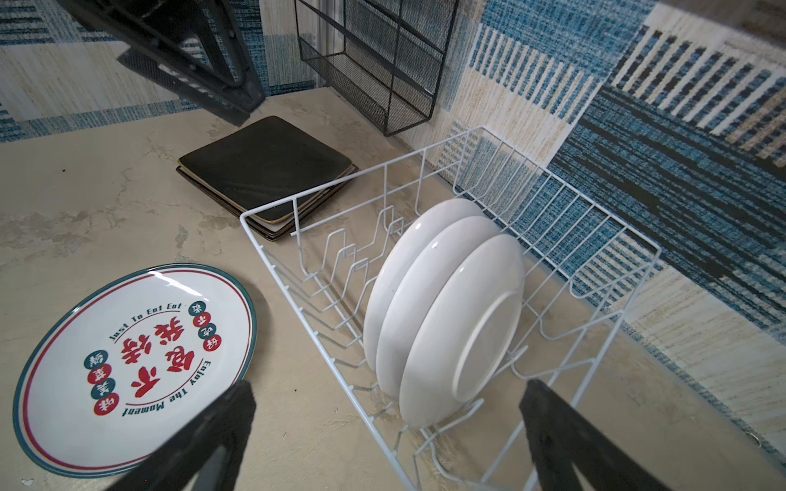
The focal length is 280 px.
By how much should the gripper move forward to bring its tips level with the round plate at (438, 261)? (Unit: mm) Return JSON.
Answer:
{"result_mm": 130}
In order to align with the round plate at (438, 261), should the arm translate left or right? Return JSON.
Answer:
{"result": "right"}
